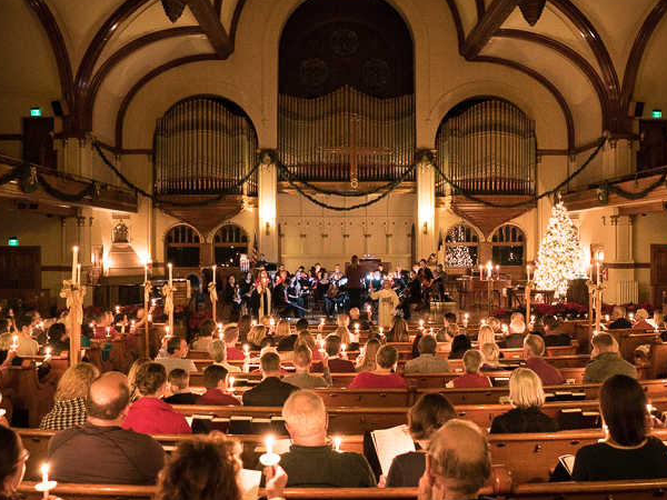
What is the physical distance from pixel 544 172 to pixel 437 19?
6.01 meters

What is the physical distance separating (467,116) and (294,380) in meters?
15.5

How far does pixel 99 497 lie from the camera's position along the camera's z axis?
9.23 ft

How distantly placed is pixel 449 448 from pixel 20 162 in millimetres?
12639

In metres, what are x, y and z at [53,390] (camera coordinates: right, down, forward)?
(-2.95, 1.48, 6.50)

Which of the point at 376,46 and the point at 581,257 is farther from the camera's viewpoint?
the point at 376,46

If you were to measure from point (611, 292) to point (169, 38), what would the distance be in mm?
14589

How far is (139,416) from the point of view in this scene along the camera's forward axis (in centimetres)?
394

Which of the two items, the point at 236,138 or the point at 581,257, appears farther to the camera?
the point at 236,138

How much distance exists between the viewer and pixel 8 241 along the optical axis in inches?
669

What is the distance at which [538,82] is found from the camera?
62.2ft

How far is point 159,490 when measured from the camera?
1.94 m

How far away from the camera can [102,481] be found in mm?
2975

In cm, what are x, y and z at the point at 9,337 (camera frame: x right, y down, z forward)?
(-394, 106, 751)

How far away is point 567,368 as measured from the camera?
7.22m

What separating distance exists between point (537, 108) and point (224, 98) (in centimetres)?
1012

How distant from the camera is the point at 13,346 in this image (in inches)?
298

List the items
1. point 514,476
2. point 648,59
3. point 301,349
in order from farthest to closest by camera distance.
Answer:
point 648,59, point 301,349, point 514,476

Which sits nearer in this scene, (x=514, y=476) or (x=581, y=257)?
(x=514, y=476)

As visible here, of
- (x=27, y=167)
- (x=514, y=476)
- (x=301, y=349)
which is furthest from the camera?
(x=27, y=167)

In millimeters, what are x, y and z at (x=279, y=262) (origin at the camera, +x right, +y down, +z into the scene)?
(-1743, 413, 19727)

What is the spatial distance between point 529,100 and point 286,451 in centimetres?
1821

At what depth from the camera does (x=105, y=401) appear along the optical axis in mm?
3013
